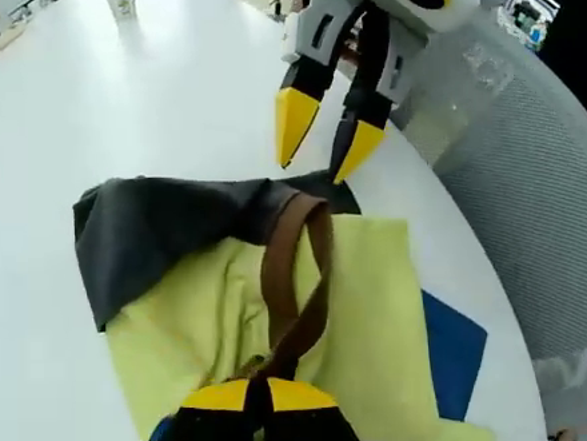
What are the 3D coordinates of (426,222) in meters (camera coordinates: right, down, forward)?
(0.116, -0.001, 0.227)

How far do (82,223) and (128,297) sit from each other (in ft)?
0.23

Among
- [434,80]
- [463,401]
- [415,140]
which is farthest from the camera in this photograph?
[415,140]

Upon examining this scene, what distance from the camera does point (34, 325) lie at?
13.5cm

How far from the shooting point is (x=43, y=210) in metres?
0.18

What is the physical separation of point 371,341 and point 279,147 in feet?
0.44

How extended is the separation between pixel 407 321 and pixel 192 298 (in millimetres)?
142

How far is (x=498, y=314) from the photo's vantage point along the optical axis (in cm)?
19.4

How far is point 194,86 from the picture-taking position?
28.0cm

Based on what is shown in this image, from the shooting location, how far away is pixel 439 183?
0.26 meters

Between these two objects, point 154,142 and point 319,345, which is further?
point 154,142

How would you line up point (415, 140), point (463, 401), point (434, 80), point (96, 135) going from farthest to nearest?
point (415, 140) → point (434, 80) → point (96, 135) → point (463, 401)

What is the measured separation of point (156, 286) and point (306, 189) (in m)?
0.13

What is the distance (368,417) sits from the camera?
5.45 inches

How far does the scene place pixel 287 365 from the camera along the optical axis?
0.417 ft

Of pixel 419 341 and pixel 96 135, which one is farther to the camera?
pixel 96 135

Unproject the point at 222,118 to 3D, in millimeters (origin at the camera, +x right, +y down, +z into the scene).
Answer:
(-66, -100, 255)

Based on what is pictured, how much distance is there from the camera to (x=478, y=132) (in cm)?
25.6

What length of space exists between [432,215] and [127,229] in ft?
0.77

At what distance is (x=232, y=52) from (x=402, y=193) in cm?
28.0

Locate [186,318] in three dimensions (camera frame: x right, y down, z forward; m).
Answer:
(-0.060, 0.055, 0.145)

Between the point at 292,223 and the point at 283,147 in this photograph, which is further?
the point at 292,223

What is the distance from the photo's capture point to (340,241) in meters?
0.20
